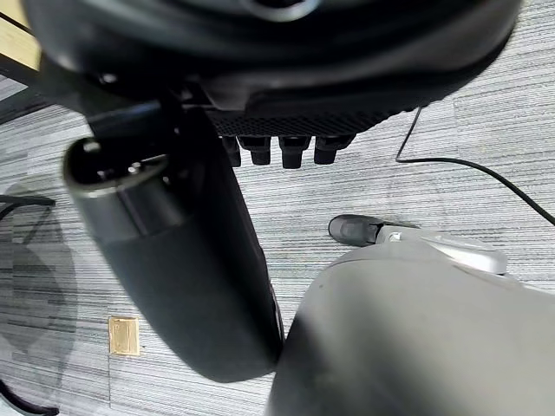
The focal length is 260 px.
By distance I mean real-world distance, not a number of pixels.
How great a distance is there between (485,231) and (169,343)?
65.6 centimetres

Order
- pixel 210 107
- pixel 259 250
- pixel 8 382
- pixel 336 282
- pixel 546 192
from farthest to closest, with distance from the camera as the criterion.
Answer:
pixel 8 382 → pixel 546 192 → pixel 336 282 → pixel 259 250 → pixel 210 107

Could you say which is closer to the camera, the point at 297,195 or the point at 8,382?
the point at 297,195

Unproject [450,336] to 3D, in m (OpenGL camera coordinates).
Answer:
(0.062, -0.043, -0.094)

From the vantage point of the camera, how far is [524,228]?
0.521 m

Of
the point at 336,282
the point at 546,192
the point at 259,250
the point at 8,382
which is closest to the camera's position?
the point at 259,250

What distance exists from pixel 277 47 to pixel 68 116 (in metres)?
1.187

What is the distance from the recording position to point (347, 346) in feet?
0.289

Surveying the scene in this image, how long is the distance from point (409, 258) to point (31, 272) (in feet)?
4.163

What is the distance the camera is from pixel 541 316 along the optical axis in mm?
105

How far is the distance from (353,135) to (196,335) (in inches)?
3.38

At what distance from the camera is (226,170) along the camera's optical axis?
2.60 inches

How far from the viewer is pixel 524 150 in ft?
1.716

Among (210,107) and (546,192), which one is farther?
(546,192)

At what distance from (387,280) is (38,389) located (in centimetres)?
132.0

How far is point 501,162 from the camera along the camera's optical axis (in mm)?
534

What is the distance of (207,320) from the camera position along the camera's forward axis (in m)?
0.071

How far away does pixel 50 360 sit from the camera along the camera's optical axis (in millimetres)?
891

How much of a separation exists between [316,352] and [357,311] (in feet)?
0.074

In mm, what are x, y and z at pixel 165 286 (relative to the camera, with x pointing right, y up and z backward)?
(-26, -17, -62)

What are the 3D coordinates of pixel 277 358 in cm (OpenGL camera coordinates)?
(0.1, -5.0, -9.3)

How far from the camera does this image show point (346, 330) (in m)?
0.092

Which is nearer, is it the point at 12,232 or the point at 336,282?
the point at 336,282
